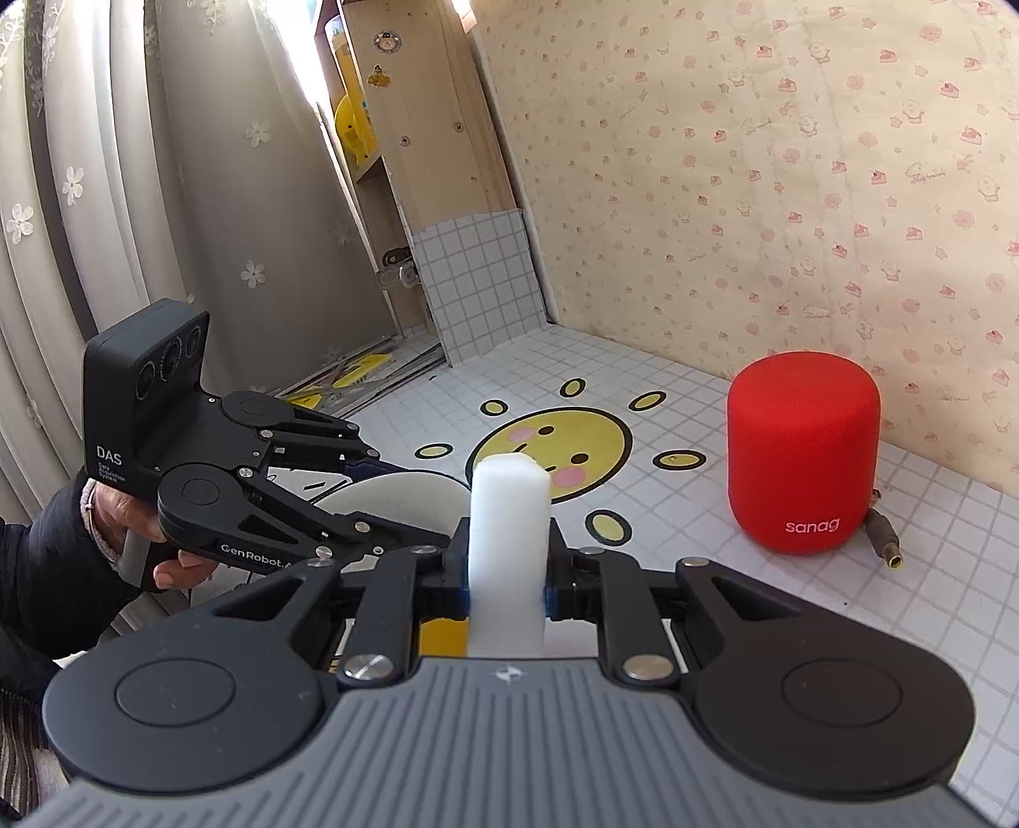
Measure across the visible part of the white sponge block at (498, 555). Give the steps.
Real size ≈ 1.7 cm
Opposite edges: (469, 554), (547, 557)
Size in the image = sqrt((547 - 469)^2 + (557 - 554)^2) = 78 px
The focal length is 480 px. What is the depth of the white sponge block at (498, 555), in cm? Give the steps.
Distance from the camera = focal length * real size / size in the image = 480 * 1.7 / 78 = 10.5 cm
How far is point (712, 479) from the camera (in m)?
0.266
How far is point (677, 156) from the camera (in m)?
0.289
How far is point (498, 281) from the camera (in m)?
0.536
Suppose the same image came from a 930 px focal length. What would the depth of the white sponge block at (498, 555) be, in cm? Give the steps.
Distance from the camera = focal length * real size / size in the image = 930 * 1.7 / 78 = 20.3 cm
